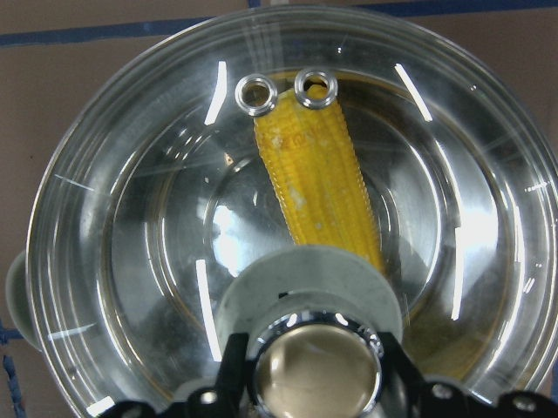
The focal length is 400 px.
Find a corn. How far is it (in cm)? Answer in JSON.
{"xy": [305, 145], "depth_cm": 21.5}
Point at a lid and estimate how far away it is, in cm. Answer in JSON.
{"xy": [158, 206], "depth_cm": 25.1}
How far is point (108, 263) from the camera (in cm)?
21.3
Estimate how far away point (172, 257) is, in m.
0.266
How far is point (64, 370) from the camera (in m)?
0.187
